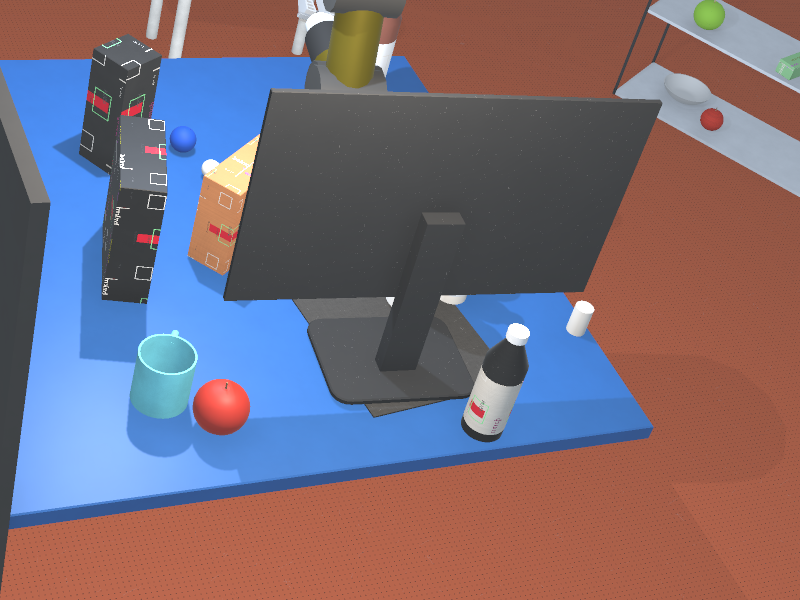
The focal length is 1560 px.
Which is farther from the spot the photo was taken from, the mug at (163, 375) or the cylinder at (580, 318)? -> the cylinder
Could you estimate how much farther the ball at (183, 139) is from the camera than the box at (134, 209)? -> 38 cm
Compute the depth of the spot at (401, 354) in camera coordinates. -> 221 cm
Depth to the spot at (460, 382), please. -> 224 cm
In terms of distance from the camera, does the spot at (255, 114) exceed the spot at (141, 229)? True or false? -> true
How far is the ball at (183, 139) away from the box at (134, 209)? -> 40 cm
